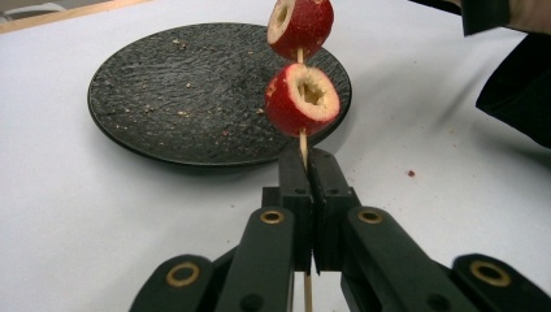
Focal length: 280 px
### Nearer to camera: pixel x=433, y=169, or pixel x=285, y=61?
pixel x=433, y=169

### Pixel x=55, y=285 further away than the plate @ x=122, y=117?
no

